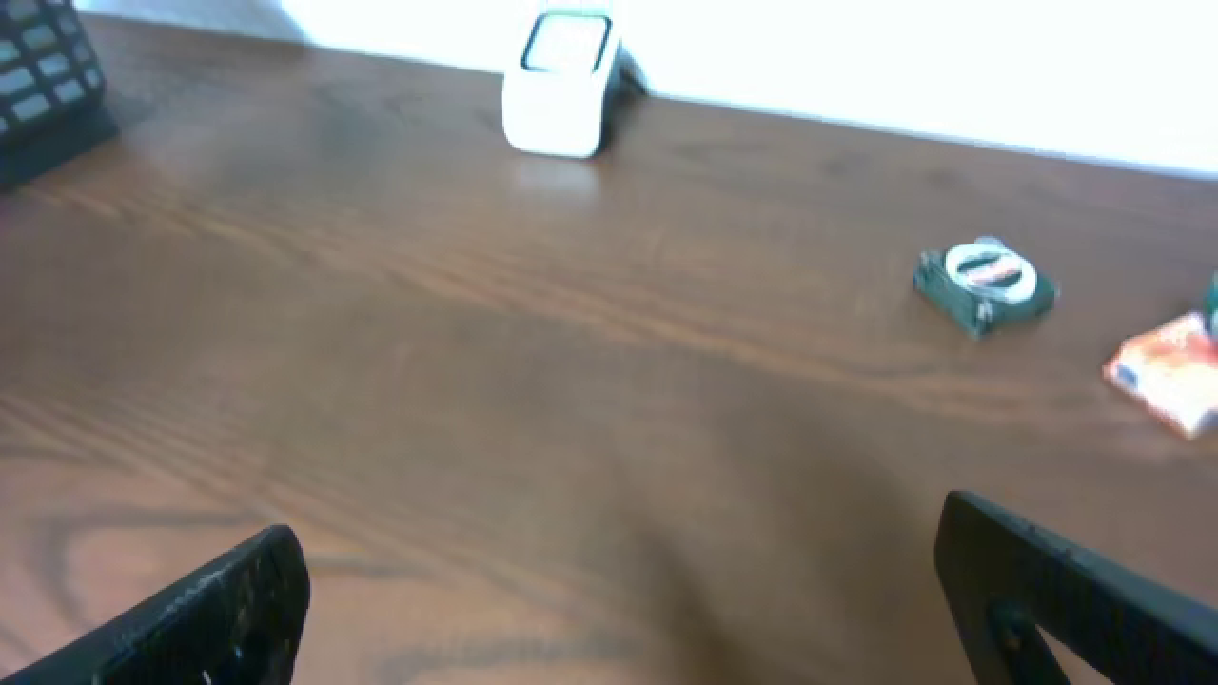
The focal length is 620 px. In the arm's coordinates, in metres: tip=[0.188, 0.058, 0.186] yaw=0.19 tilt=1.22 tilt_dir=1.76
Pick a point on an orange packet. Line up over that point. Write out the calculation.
Orange packet: pixel (1167, 371)
Where the gripper would land: below the image
Gap right in the image ≈ 0.321 m
Gap up in the image ≈ 0.196 m
Image right, in the arm's axes = (cos(yaw), sin(yaw)) = (cos(0.19), sin(0.19)) = (0.982, 0.189)
Image up, in the arm's axes = (-sin(yaw), cos(yaw)) = (-0.189, 0.982)
Move = gap right × image right + gap up × image up = 0.321 × (0.982, 0.189) + 0.196 × (-0.189, 0.982) = (0.278, 0.253) m
New position = tip + move = (0.188, 0.058) + (0.278, 0.253) = (0.466, 0.311) m
Length of the move = √(0.278² + 0.253²) = 0.376 m
Lined up to begin with (within 0.02 m)? 0.376 ≥ 0.02, so no
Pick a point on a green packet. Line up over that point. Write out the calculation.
Green packet: pixel (984, 286)
Where the gripper would land: below the image
Gap right in the image ≈ 0.249 m
Gap up in the image ≈ 0.271 m
Image right, in the arm's axes = (cos(yaw), sin(yaw)) = (cos(0.19), sin(0.19)) = (0.982, 0.189)
Image up, in the arm's axes = (-sin(yaw), cos(yaw)) = (-0.189, 0.982)
Move = gap right × image right + gap up × image up = 0.249 × (0.982, 0.189) + 0.271 × (-0.189, 0.982) = (0.193, 0.313) m
New position = tip + move = (0.188, 0.058) + (0.193, 0.313) = (0.381, 0.371) m
Length of the move = √(0.193² + 0.313²) = 0.368 m
Lined up to begin with (within 0.02 m)? 0.368 ≥ 0.02, so no
